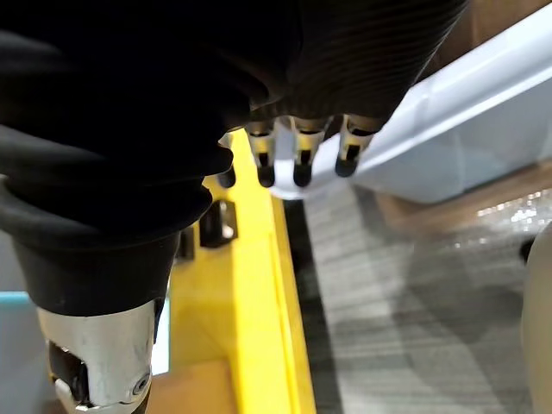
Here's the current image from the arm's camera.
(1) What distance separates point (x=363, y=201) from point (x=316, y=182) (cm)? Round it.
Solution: 50 cm
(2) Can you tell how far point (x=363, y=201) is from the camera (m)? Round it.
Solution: 0.66 m
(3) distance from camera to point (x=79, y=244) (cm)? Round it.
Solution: 5 cm
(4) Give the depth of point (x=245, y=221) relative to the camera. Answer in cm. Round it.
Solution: 63 cm
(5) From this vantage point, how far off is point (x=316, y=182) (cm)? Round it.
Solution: 20 cm
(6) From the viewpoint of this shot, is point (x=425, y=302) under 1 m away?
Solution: yes
